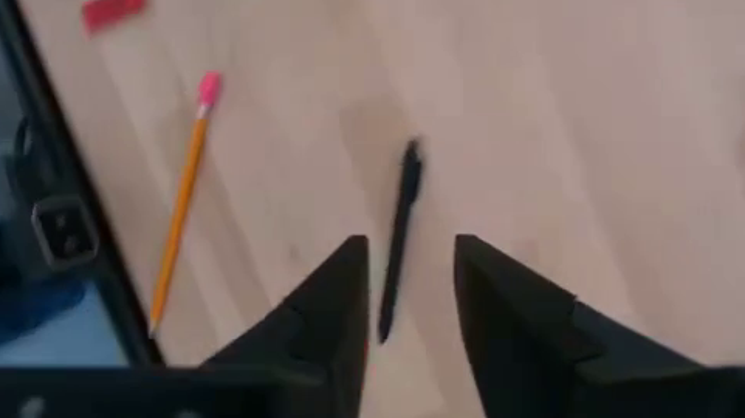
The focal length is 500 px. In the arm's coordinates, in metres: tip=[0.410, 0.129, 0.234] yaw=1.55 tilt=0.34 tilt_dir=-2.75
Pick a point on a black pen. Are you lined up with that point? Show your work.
Black pen: at (414, 157)
Where the gripper would land: (428, 181)
Gap right in the picture ≈ -0.010 m
Gap up in the picture ≈ 0.017 m
Picture right, in the arm's axes = (cos(yaw), sin(yaw)) = (cos(1.55), sin(1.55)) = (0.021, 1.000)
Picture up, in the arm's axes = (-sin(yaw), cos(yaw)) = (-1.000, 0.021)
Move = gap right × picture right + gap up × picture up = -0.010 × (0.021, 1.000) + 0.017 × (-1.000, 0.021) = (-0.017, -0.010) m
New position = tip + move = (0.410, 0.129) + (-0.017, -0.010) = (0.393, 0.119) m
Distance to move = √((-0.017)² + (-0.010)²) = 0.01972 m
Lined up (within 0.02 m)? 0.01972 < 0.02, so yes
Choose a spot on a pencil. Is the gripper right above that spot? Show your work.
Pencil: at (211, 81)
Where the gripper would land: (428, 181)
Gap right in the picture ≈ -0.152 m
Gap up in the picture ≈ 0.069 m
Picture right, in the arm's axes = (cos(yaw), sin(yaw)) = (cos(1.55), sin(1.55)) = (0.021, 1.000)
Picture up, in the arm's axes = (-sin(yaw), cos(yaw)) = (-1.000, 0.021)
Move = gap right × picture right + gap up × picture up = -0.152 × (0.021, 1.000) + 0.069 × (-1.000, 0.021) = (-0.072, -0.151) m
New position = tip + move = (0.410, 0.129) + (-0.072, -0.151) = (0.338, -0.022) m
Distance to move = √((-0.072)² + (-0.151)²) = 0.167 m
Lined up (within 0.02 m)? 0.167 ≥ 0.02, so no
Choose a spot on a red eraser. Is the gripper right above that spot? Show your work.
Red eraser: at (121, 2)
Where the gripper would land: (428, 181)
Gap right in the picture ≈ -0.218 m
Gap up in the picture ≈ 0.126 m
Picture right, in the arm's axes = (cos(yaw), sin(yaw)) = (cos(1.55), sin(1.55)) = (0.021, 1.000)
Picture up, in the arm's axes = (-sin(yaw), cos(yaw)) = (-1.000, 0.021)
Move = gap right × picture right + gap up × picture up = -0.218 × (0.021, 1.000) + 0.126 × (-1.000, 0.021) = (-0.131, -0.215) m
New position = tip + move = (0.410, 0.129) + (-0.131, -0.215) = (0.279, -0.086) m
Distance to move = √((-0.131)² + (-0.215)²) = 0.252 m
Lined up (within 0.02 m)? 0.252 ≥ 0.02, so no
